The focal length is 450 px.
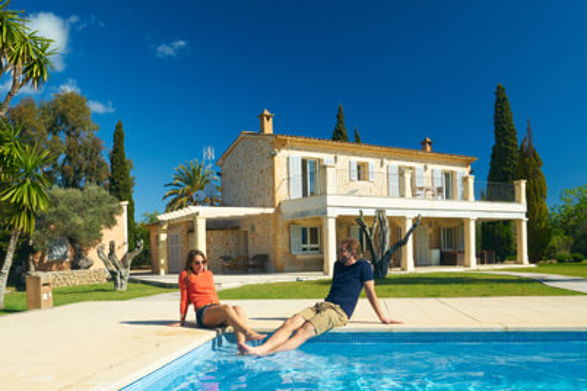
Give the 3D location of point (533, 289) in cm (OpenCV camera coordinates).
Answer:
(613, 247, 1157)

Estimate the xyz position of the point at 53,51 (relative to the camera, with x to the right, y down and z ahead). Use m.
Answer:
(-5.80, -3.39, 10.95)

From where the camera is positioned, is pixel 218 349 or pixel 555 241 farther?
pixel 555 241

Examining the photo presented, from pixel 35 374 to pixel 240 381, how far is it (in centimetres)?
213

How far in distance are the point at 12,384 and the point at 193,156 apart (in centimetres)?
3665

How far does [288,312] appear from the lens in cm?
837

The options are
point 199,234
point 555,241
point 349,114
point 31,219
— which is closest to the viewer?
point 31,219

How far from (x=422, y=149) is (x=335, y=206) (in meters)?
12.1

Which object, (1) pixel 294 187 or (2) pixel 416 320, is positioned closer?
(2) pixel 416 320

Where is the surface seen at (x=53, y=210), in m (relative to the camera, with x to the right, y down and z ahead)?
(-13.20, 0.92, 23.90)

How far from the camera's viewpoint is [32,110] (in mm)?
31694

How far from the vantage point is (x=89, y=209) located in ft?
82.0

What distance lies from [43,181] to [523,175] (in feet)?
101

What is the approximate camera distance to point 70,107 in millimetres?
32696

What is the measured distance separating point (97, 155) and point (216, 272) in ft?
55.9

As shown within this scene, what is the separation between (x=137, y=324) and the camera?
6.77 metres

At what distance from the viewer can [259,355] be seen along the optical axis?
539cm

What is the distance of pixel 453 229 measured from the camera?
2713 cm

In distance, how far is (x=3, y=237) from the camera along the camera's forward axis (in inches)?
804

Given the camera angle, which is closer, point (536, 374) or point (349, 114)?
point (536, 374)

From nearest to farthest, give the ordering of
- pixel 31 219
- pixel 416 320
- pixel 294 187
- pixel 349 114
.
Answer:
pixel 416 320
pixel 31 219
pixel 294 187
pixel 349 114

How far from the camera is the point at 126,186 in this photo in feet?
109

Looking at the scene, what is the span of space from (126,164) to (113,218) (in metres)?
9.01
